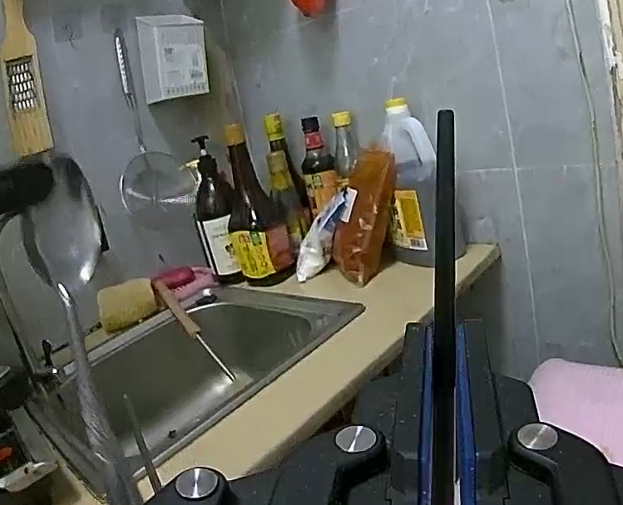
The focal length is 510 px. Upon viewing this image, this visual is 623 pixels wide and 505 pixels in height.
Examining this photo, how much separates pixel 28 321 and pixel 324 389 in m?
0.536

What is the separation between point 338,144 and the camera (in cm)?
85.7

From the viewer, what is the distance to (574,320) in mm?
709

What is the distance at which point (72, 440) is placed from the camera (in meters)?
0.509

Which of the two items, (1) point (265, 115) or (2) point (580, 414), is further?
(1) point (265, 115)

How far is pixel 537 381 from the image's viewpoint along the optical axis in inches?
16.14

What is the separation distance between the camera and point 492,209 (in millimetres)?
736

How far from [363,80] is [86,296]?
1.955 feet

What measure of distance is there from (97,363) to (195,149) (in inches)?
17.41

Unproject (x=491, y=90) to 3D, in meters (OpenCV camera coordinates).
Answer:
(0.251, -0.230, 0.667)

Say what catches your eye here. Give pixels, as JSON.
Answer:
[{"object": "black chopstick", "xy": [443, 245]}]

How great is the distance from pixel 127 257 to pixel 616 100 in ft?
2.681

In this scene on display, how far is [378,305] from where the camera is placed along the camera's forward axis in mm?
665

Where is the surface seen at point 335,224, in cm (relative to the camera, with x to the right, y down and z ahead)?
(3.7, -4.3, 79.2)

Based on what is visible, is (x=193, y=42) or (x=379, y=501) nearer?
(x=379, y=501)

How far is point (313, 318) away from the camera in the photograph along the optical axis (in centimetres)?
67.9

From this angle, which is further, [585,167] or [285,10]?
[285,10]

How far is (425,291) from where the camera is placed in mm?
662
